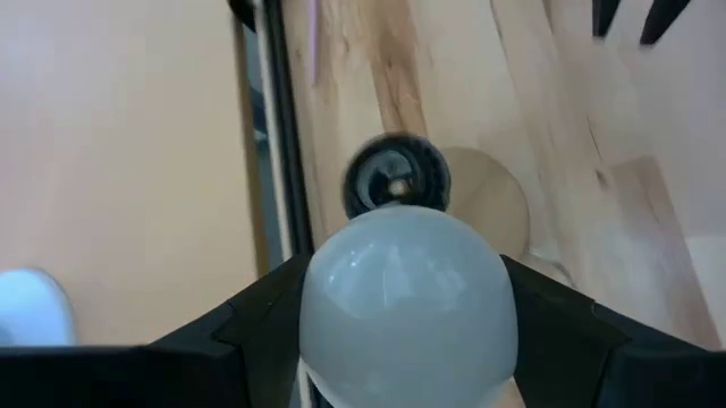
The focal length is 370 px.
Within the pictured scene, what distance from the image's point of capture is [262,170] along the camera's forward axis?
465mm

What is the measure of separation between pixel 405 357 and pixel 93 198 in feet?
2.123

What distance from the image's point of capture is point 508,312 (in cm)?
8.5

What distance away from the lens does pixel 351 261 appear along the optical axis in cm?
8.6

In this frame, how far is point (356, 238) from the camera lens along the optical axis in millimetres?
90

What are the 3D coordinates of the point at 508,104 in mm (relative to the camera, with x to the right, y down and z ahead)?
(136, -98, 350)

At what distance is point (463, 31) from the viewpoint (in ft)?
1.233

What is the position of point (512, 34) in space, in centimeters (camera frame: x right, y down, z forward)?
(14.3, -17.0, 35.7)

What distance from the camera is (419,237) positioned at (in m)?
0.087

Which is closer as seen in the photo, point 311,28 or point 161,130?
point 311,28

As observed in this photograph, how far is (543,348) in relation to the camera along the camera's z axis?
0.075 m

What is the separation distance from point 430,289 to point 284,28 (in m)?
0.474

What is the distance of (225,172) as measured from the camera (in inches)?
18.50

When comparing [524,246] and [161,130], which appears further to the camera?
[161,130]

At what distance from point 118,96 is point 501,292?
67.2cm

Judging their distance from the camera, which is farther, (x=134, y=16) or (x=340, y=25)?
(x=134, y=16)

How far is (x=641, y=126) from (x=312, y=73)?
339 mm
